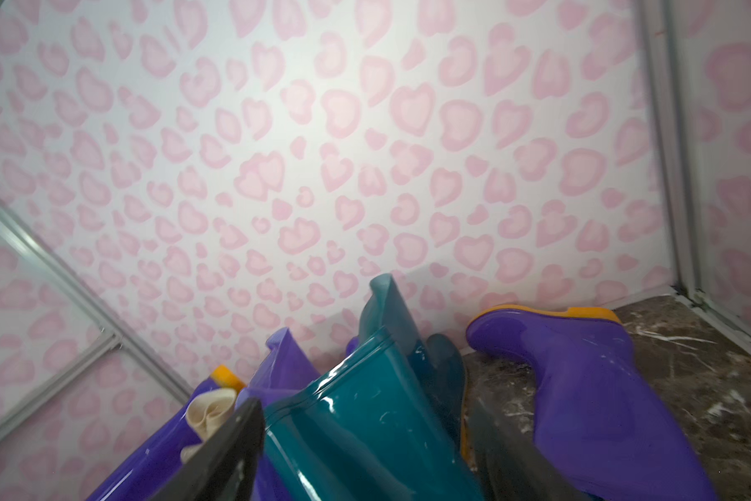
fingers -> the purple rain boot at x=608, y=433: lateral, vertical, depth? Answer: right 280 mm; down 232 mm; forward 141 mm
